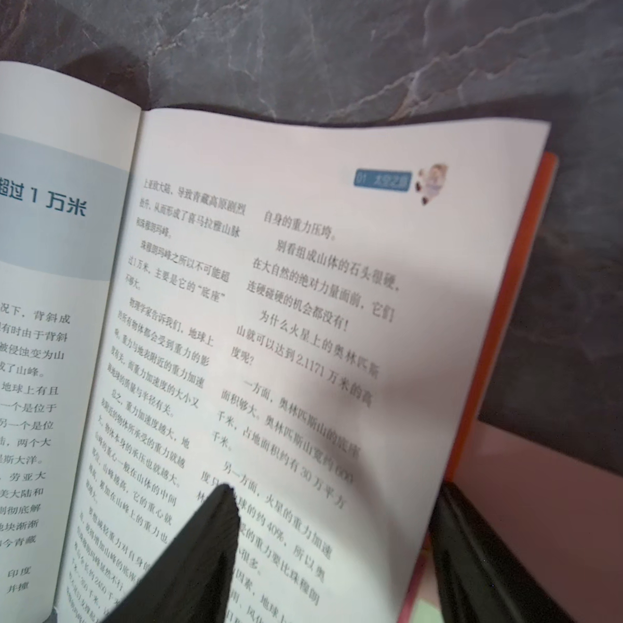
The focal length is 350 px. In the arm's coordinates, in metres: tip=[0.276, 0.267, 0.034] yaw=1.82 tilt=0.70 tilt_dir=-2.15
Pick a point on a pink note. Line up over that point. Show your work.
Pink note: at (582, 517)
Going straight down, the gripper lands at: (362, 477)
Gap right in the picture ≈ 0.059 m
Gap up in the picture ≈ 0.000 m
Picture right, in the arm's axes = (cos(yaw), sin(yaw)) = (cos(1.82), sin(1.82)) = (-0.247, 0.969)
Picture up, in the arm's axes = (-sin(yaw), cos(yaw)) = (-0.969, -0.247)
Move = gap right * picture right + gap up * picture up = 0.059 * (-0.247, 0.969) + 0.000 * (-0.969, -0.247) = (-0.015, 0.057) m
Goal = tip + move = (0.276, 0.267) + (-0.015, 0.057) = (0.261, 0.324) m
Distance to move = sqrt((-0.015)^2 + 0.057^2) = 0.059 m
Lined up already (within 0.02 m)? 0.059 >= 0.02, so no
